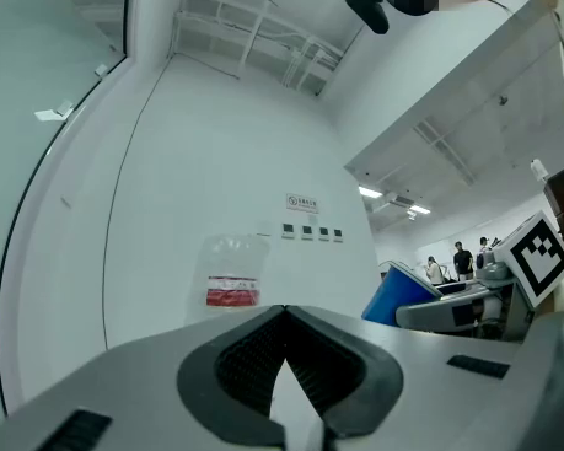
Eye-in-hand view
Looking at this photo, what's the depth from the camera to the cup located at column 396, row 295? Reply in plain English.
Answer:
In camera coordinates, the cup located at column 396, row 295 has a depth of 0.180 metres.
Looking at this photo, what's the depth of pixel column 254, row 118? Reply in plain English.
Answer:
In camera coordinates, pixel column 254, row 118 has a depth of 1.421 metres.
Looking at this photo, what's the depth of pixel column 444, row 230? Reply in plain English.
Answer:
In camera coordinates, pixel column 444, row 230 has a depth of 5.057 metres.
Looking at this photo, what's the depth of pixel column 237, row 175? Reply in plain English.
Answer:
In camera coordinates, pixel column 237, row 175 has a depth of 1.134 metres.
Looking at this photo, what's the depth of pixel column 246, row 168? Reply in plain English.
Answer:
In camera coordinates, pixel column 246, row 168 has a depth of 1.185 metres.
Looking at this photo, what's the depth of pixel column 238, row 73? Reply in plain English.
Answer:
In camera coordinates, pixel column 238, row 73 has a depth of 1.539 metres.
